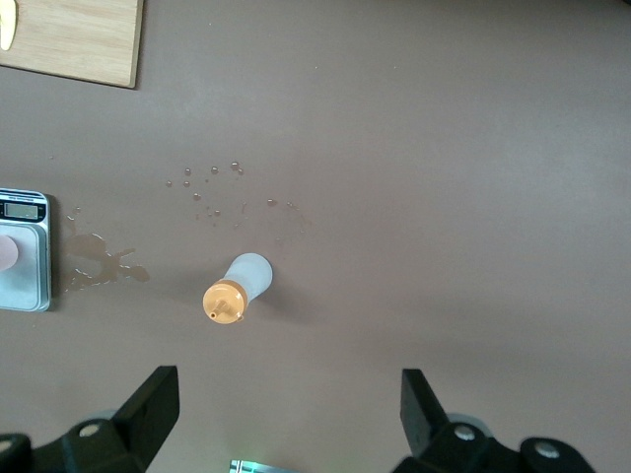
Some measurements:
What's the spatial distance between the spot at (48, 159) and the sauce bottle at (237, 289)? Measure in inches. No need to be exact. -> Just about 17in.
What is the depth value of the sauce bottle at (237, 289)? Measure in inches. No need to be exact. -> It's about 19in away.
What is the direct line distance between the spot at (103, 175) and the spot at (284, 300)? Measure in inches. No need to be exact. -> approx 14in
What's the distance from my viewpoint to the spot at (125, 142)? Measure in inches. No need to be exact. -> That's 24in.
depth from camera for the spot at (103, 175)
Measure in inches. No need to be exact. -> Maybe 25in.
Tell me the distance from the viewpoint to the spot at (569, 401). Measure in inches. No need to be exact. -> The depth is 25in.
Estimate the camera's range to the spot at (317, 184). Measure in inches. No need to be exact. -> Around 24in.
